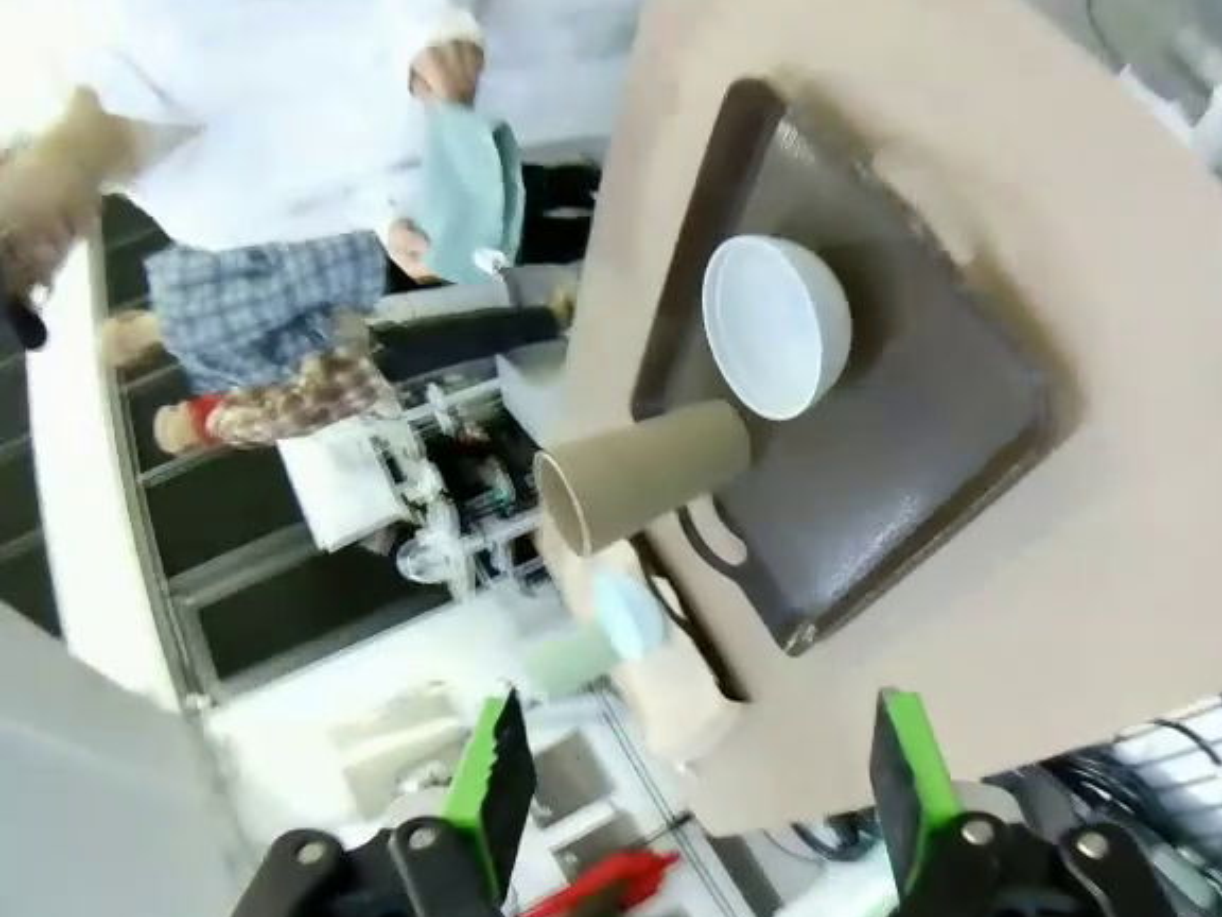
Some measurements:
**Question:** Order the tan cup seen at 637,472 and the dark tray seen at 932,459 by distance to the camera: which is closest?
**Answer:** the dark tray

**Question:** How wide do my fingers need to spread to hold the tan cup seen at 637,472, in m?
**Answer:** ~0.072 m

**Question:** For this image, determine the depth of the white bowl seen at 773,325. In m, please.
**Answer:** ~0.500 m

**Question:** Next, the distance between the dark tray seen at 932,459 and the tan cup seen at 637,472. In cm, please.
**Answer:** ~21.3 cm

